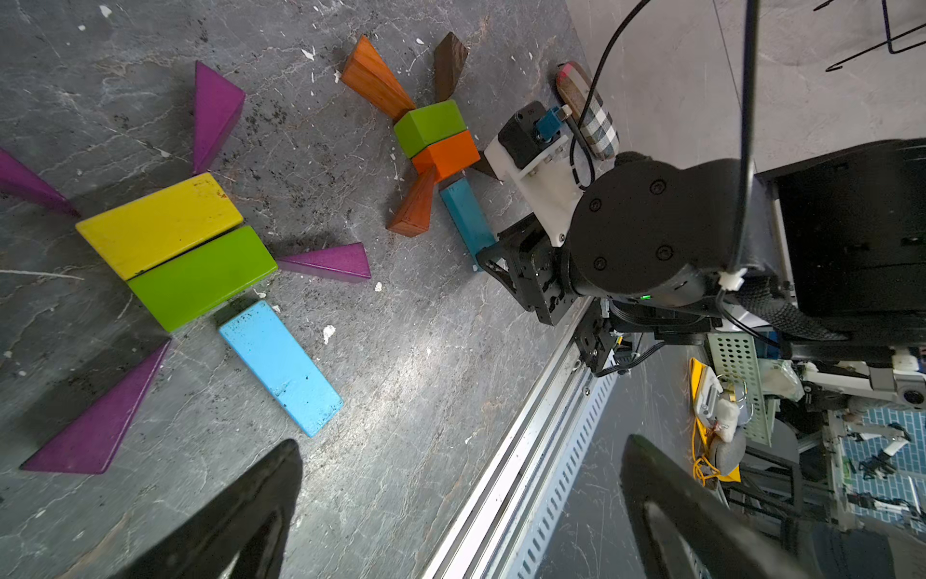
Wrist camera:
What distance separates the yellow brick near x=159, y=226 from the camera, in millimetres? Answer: 164 millimetres.
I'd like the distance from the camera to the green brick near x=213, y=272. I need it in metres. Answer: 0.176 metres.
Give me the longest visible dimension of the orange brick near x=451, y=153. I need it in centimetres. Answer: 6.3 centimetres.
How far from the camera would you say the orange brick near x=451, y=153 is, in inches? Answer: 11.8 inches.
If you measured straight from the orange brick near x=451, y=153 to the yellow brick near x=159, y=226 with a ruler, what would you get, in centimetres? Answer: 21.5 centimetres.
